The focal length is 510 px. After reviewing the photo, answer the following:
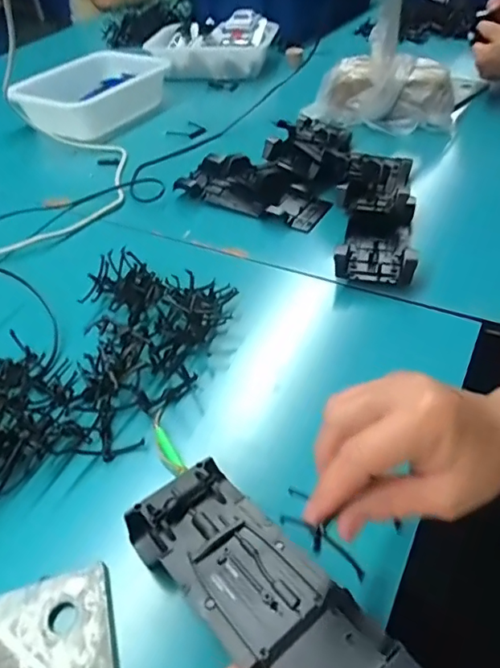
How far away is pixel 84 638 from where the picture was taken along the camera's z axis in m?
0.310

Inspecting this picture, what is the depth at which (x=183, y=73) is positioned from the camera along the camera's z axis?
968mm

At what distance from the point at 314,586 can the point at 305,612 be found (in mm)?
15

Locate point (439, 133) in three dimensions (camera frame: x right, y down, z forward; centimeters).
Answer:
(28.1, -29.7, 75.8)

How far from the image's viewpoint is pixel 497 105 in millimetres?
781

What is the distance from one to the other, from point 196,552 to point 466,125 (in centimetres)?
74.5

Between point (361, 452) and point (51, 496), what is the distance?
264mm

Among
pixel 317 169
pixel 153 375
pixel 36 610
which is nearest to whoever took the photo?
pixel 36 610

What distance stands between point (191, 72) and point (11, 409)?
798 mm

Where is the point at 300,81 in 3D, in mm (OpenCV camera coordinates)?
(89, -444, 902)

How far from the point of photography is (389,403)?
0.881 feet

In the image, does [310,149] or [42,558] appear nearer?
[42,558]

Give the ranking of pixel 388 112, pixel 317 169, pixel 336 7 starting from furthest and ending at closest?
1. pixel 336 7
2. pixel 388 112
3. pixel 317 169

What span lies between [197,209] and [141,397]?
0.965 feet

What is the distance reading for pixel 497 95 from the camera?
78.5 cm

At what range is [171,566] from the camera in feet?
1.022

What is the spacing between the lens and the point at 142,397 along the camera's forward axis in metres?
0.428

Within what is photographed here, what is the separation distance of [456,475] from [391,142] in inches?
25.24

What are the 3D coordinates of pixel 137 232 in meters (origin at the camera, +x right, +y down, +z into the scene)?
(-0.134, -0.121, 0.608)

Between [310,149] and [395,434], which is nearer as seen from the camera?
[395,434]

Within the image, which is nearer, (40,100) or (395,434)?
(395,434)

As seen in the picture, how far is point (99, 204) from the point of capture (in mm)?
668

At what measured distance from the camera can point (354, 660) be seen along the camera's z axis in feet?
0.870
